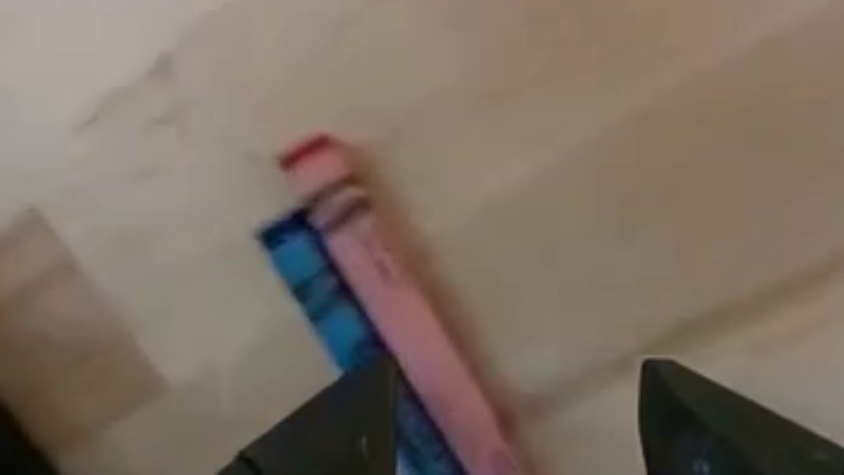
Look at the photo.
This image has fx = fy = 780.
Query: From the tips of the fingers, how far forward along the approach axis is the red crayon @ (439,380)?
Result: ~1.0 centimetres.
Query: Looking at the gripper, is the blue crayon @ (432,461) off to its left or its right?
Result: Left.
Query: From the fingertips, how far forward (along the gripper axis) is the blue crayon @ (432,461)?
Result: ~0.7 centimetres.
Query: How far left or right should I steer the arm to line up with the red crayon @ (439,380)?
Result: 1.2 centimetres left.
